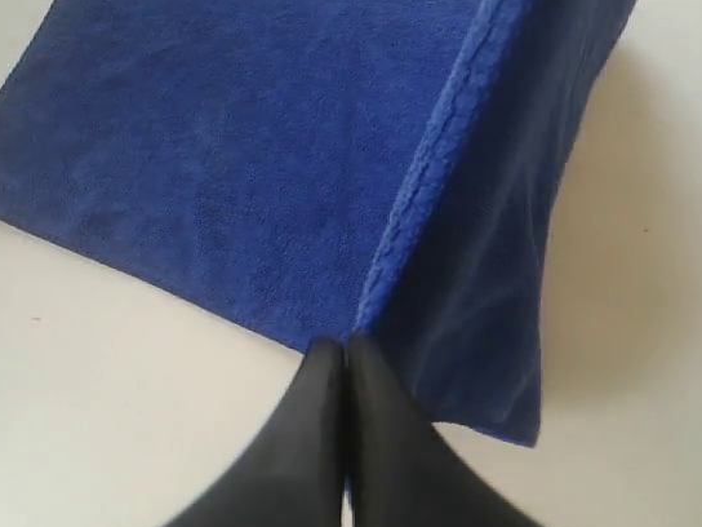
Does pixel (605, 131) lie beyond 23 centimeters of the camera? True or false? -> True.
Find the depth of pixel (7, 463). (Unit: centimetres) A rough figure will do. -> 40
Could you work out the distance between pixel (220, 288) and pixel (7, 463) in centimetres? A rough figure will do. -> 17
Can you tell how far pixel (220, 288) is from the camera in centimetres? A rough figure will do. -> 40
How far does pixel (621, 156) sit from pixel (461, 494) in centimetres? A rough figure will do. -> 38
